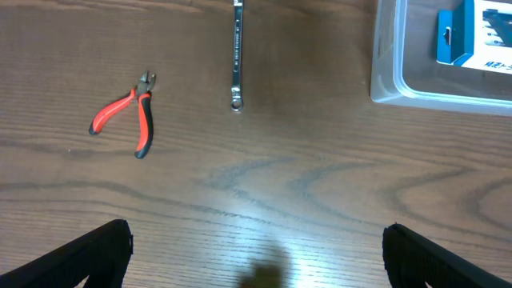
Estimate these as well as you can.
The estimated depth of the pliers from the camera is 33.4cm.
I need to move sideways to line up with the pliers, and the move is 15.3cm left.
